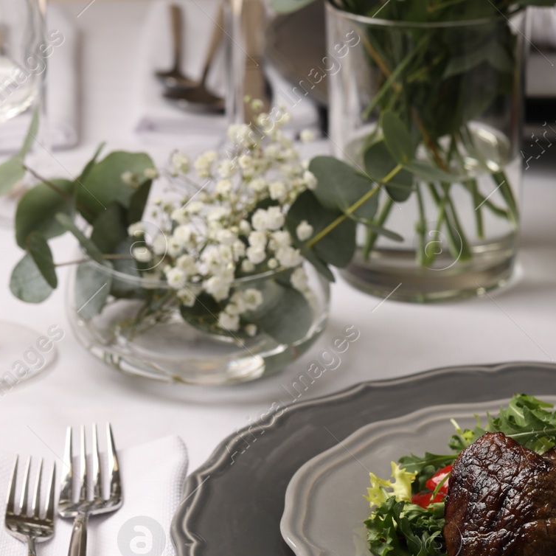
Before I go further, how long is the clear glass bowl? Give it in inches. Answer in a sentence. The longest measurement of the clear glass bowl is around 5.2 in.
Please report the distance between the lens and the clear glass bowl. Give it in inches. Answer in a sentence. The clear glass bowl has a depth from the camera of 39.0 in.
